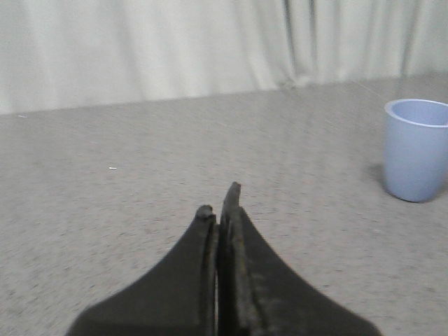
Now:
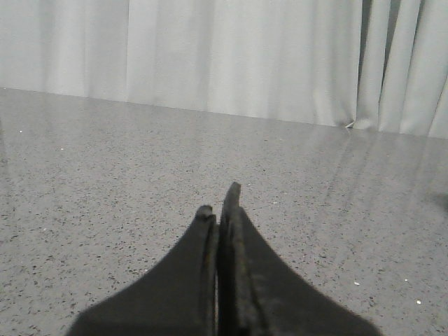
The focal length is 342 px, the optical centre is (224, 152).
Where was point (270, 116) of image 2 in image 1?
[211, 91]
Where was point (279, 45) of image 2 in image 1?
[203, 18]
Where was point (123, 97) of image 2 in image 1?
[52, 105]
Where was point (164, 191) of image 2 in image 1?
[110, 235]
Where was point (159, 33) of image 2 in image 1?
[70, 31]
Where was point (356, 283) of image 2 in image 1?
hidden
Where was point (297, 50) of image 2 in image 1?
[223, 20]
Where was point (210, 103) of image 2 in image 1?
[146, 91]
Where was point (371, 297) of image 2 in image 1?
hidden
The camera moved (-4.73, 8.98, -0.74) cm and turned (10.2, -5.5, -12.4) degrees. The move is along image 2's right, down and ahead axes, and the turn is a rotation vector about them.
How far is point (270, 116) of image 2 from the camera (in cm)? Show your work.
Same point in image 1: (211, 91)
Lens distortion: small
Without the rotation = (211, 91) rotated by (-10.2, 5.5, 12.4) degrees = (250, 154)
Shift in y = 154 − 116 = 38 px
Pixels from centre = 154 − 152 = 2 px
Depth = (focal length × move down − pixels from centre × move ahead) / shift = (342 × 8.98 − 2 × (-0.74)) / 38 = (3071.16 − (-1.48)) / 38 = 3072.64 / 38 = 80.9 cm
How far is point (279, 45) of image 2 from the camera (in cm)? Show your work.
Same point in image 1: (203, 18)
Lens distortion: small
Without the rotation = (203, 18) rotated by (-10.2, 5.5, 12.4) degrees = (257, 86)
Shift in y = 86 − 45 = 41 px
Pixels from centre = 86 − 152 = -66 px
Depth = (focal length × move down − pixels from centre × move ahead) / shift = (342 × 8.98 − (-66) × (-0.74)) / 41 = (3071.16 − 48.84) / 41 = 3022.32 / 41 = 73.7 cm
